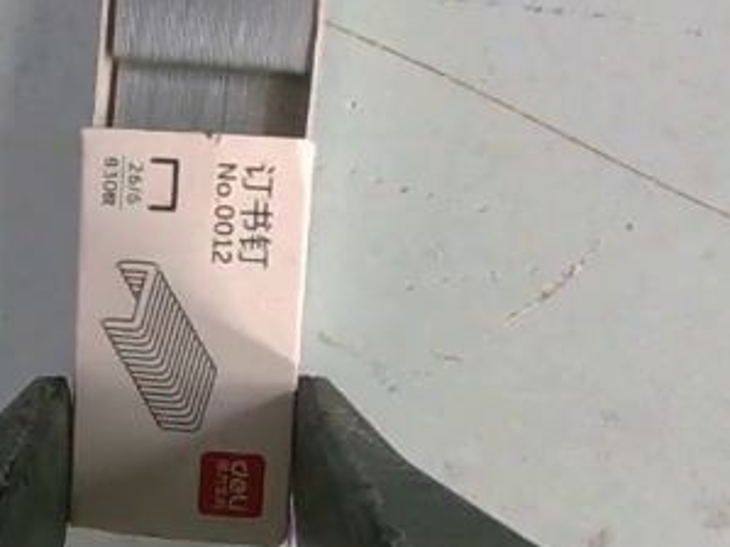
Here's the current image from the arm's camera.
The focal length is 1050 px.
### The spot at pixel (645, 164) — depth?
15.2 centimeters.

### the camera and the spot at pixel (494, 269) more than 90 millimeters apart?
Yes.

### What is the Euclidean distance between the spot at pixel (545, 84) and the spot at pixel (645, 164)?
1.8 centimeters.

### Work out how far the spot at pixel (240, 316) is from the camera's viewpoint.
13.7 centimeters.

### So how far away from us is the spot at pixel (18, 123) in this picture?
15.5 centimeters.

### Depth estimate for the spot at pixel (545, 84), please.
15.2 centimeters.

